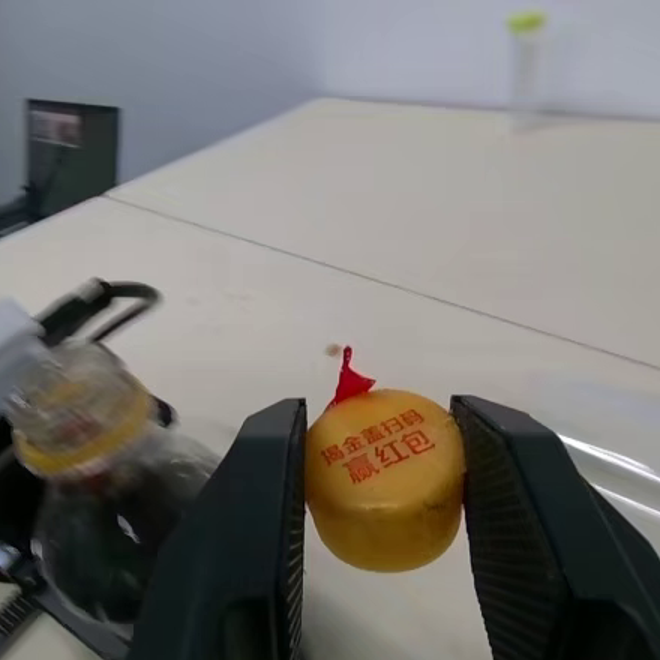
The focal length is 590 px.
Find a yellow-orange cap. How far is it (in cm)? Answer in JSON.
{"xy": [384, 476], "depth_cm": 8.6}
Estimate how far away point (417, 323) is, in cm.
40.8
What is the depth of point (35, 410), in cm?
12.6
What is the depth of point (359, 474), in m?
0.09
